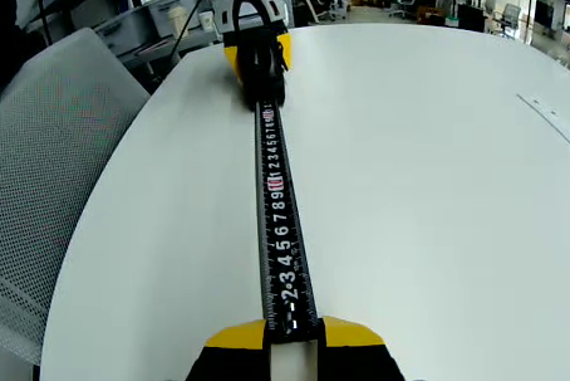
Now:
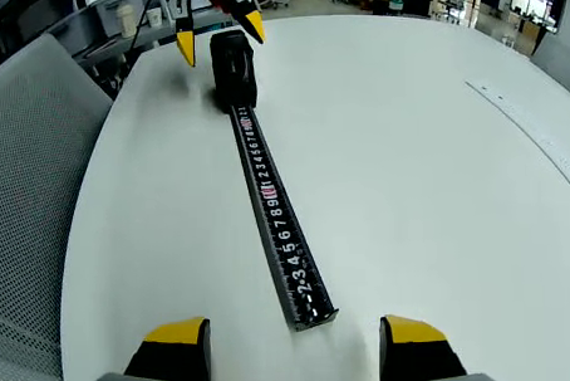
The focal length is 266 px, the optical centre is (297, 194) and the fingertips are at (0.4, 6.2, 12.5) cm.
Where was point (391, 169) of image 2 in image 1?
[423, 177]
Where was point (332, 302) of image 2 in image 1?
[316, 315]
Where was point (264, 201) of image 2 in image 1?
[267, 193]
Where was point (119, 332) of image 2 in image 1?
[113, 316]
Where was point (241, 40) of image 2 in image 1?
[268, 34]
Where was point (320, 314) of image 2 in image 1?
[301, 328]
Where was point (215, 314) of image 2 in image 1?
[199, 312]
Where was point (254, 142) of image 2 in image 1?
[272, 133]
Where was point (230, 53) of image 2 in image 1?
[257, 48]
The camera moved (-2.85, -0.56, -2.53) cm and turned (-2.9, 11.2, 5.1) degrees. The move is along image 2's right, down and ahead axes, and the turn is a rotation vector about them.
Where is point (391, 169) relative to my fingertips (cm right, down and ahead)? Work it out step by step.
Match in image 1: (423, 177)
Lens distortion: too large to triangulate
Estimated depth ~ 22.7 cm
Right of the camera ~ 8.4 cm
Down from the camera ~ -2.3 cm
From the fingertips = (right, down, depth) - fingertips = (8.4, -2.3, 22.7) - (0.4, 6.2, 12.5) = (8.0, -8.5, 10.2) cm
Between the fingers? no
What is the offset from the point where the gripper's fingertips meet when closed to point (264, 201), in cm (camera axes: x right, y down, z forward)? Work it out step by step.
Match in image 1: (267, 193)
Lens distortion: small
With the camera's turn undone = (267, 193) rotated by (2.9, -11.2, -5.1) degrees = (212, 184)
Shift in x = 212 - 264 = -52 px
Pixels from centre = 212 - 297 = -85 px
Depth = (focal length * move right - pixels from centre * move ahead) / shift = (266 * (-2.85) - (-85) * (-2.53)) / (-52) = (-758.1 - 215.05) / (-52) = -973.15 / (-52) = 18.7 cm
Right of the camera = (x - centre x) * depth / focal length = (264 - 297) * 18.7 / 266 = -2.3 cm
Down from the camera = (y - centre y) * depth / focal length = (201 - 194) * 18.7 / 266 = 0.5 cm
From the fingertips = (right, down, depth) - fingertips = (-2.3, 0.5, 18.7) - (0.4, 6.2, 12.5) = (-2.7, -5.7, 6.2) cm
Between the fingers? no
